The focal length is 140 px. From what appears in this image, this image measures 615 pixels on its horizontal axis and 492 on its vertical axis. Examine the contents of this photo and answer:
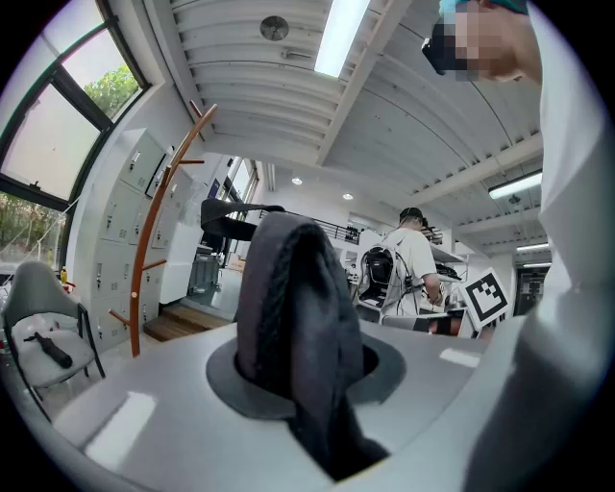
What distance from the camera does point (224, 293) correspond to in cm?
252.9

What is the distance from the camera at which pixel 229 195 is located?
4213 mm

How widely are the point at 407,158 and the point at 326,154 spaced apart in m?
1.213

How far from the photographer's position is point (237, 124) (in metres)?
1.705

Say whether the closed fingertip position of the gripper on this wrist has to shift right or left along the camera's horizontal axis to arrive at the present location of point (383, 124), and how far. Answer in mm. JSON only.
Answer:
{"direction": "right", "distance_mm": 943}

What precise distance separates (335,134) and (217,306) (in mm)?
2842

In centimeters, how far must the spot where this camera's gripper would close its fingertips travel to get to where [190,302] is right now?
242.8

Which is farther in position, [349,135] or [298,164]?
[298,164]

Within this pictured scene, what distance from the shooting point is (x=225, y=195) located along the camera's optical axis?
3.981 m

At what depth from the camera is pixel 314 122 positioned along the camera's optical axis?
154.3 centimetres

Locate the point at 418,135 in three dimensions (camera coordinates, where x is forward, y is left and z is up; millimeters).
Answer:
(1263, -1415, 1330)

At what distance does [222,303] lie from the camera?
2.050 m

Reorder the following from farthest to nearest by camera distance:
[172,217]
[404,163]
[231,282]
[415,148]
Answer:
[231,282]
[404,163]
[415,148]
[172,217]

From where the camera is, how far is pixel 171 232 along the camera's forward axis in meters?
1.328

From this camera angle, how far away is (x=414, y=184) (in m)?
2.136

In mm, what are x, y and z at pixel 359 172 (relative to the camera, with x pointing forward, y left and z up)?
(2226, -944, 1202)

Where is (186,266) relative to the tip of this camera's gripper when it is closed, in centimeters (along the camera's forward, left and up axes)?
(157.9, 164.9, -27.8)

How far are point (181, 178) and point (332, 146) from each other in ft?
6.641

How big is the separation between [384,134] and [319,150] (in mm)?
969

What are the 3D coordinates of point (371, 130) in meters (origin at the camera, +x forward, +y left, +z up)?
(1.446, -0.842, 1.419)

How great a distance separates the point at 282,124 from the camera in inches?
65.54

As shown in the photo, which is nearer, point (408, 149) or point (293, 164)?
point (408, 149)

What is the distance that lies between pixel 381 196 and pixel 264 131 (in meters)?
2.246

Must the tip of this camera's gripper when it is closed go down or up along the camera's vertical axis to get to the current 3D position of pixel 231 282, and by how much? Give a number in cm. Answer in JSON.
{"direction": "down", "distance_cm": 99.2}

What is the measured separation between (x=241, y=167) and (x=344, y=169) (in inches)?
155.82

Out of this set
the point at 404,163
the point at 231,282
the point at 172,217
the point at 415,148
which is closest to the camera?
the point at 172,217
